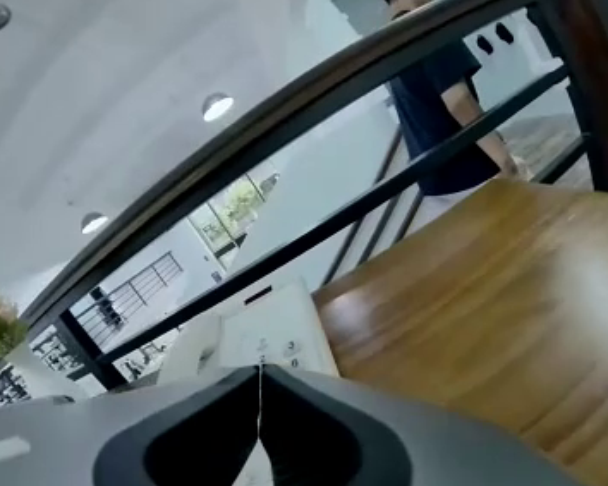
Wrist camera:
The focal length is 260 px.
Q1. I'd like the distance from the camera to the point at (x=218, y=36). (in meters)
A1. 3.803 meters

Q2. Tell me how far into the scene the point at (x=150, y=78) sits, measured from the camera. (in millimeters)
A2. 3753 millimeters

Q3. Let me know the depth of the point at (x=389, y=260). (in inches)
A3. 17.0 inches

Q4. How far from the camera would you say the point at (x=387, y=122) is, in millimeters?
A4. 2014 millimeters

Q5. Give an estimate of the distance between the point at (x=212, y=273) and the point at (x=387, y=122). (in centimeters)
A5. 694.6 centimeters

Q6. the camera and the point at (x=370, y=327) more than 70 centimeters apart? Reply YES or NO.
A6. NO

